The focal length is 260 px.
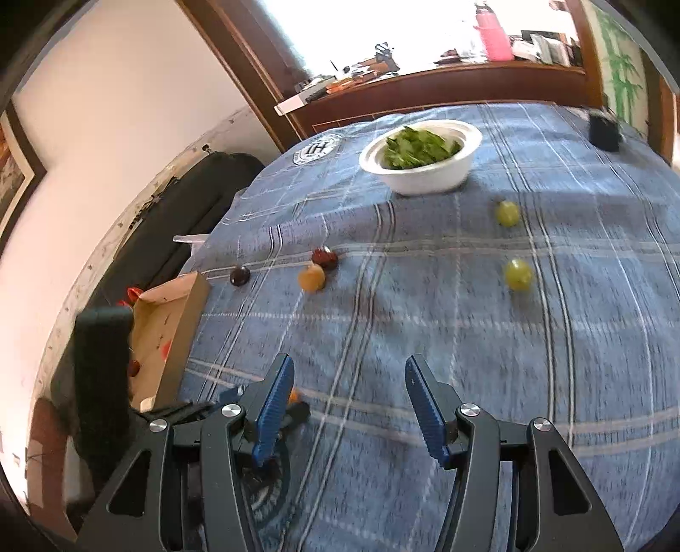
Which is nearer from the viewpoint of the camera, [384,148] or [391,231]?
[391,231]

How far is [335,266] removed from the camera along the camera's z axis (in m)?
0.266

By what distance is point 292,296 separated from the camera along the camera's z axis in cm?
27.2

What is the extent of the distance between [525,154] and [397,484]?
38.7cm

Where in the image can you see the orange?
(293, 396)

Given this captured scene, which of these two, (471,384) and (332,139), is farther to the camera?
(332,139)

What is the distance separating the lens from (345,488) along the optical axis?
13.5 cm

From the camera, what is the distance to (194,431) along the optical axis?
0.216ft

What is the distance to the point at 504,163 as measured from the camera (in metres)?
0.260

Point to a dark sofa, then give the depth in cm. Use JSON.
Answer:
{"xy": [179, 204], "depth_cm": 101.6}

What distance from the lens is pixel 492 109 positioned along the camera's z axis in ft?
1.120

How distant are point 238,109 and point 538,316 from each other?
177.0cm

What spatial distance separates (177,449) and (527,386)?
0.583 ft

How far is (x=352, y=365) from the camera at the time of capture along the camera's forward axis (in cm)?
19.2

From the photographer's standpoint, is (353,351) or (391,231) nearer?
(353,351)

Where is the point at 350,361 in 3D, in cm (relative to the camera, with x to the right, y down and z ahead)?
(0.3, 5.3, 19.5)

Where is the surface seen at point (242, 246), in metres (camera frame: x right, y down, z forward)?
(-0.160, -0.069, 0.375)

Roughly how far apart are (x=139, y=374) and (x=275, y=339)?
28.1 cm

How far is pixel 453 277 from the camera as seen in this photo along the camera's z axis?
0.654ft
